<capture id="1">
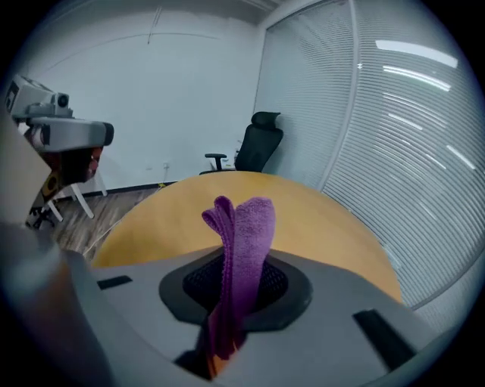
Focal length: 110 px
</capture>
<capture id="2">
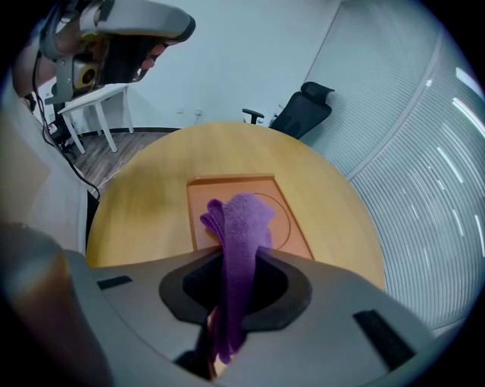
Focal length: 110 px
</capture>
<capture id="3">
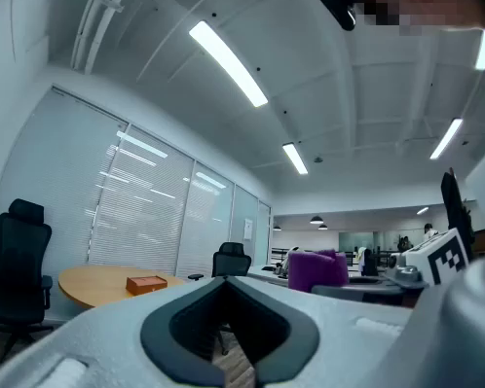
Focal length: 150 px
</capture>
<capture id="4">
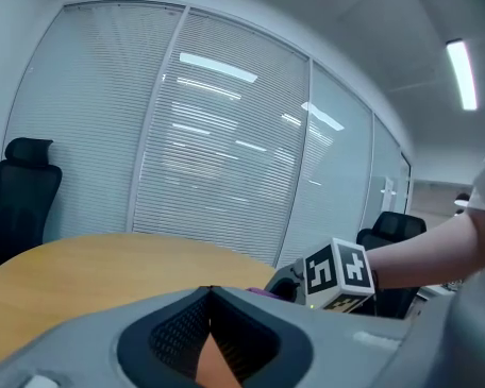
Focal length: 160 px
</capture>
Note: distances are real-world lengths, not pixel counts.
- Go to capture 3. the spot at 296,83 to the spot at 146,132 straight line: 2628 mm
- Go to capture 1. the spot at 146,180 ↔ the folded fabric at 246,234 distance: 2040 mm
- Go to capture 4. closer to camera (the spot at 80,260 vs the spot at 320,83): the spot at 80,260
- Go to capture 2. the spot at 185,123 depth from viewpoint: 1514 mm
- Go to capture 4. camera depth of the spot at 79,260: 325 mm
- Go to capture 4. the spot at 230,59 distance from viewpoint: 1003 mm
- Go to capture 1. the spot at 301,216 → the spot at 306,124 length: 803 mm
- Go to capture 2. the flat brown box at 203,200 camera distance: 146 mm
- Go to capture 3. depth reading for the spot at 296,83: 2289 mm
